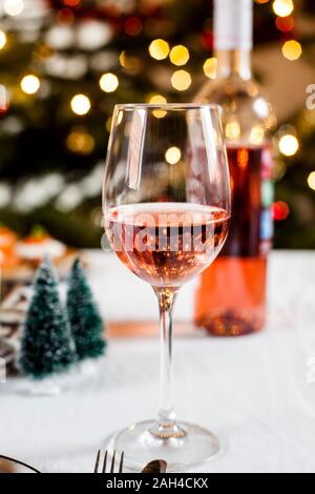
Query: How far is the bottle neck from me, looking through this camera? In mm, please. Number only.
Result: 888
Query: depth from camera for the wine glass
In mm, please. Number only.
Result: 677
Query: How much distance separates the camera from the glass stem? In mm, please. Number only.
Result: 703
